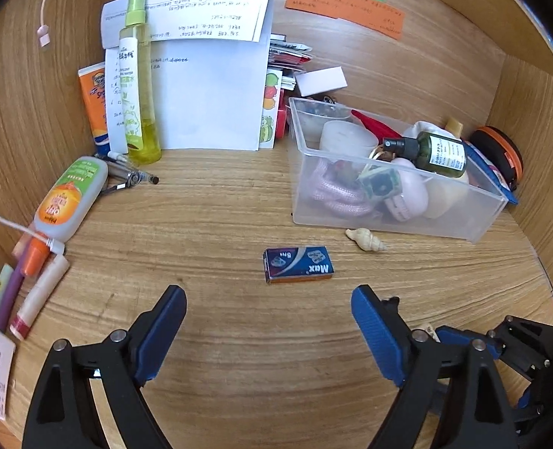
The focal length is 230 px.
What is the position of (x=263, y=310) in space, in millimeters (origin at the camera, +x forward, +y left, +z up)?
(143, 8, -56)

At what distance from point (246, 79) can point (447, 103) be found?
43.6 cm

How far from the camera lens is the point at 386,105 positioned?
0.370 metres

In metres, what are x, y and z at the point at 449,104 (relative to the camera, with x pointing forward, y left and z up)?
(0.353, -0.383, 0.262)

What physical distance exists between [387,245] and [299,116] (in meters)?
0.200

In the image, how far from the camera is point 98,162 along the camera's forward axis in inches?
7.60

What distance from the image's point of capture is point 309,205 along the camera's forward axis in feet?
0.617

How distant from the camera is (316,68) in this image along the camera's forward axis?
1.068ft

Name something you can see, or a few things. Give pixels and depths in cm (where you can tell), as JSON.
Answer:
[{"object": "lotion bottle", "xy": [68, 198]}, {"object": "yellow spray bottle", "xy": [138, 83], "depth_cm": 18.1}, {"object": "orange tube", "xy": [93, 102], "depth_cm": 19.3}, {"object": "bin", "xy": [383, 215], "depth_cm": 19.6}]

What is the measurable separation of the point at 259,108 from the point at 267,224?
155 mm

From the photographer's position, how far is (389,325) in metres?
0.078

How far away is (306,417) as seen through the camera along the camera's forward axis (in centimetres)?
9.5

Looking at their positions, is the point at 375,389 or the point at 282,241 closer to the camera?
the point at 375,389

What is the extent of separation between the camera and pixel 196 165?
25.6 centimetres

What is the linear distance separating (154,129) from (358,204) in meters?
0.243

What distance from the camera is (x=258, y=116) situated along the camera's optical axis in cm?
26.7

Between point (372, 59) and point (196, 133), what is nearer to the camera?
point (196, 133)

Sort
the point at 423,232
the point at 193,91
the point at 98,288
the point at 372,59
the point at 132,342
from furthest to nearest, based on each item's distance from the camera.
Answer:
the point at 372,59 → the point at 193,91 → the point at 423,232 → the point at 98,288 → the point at 132,342
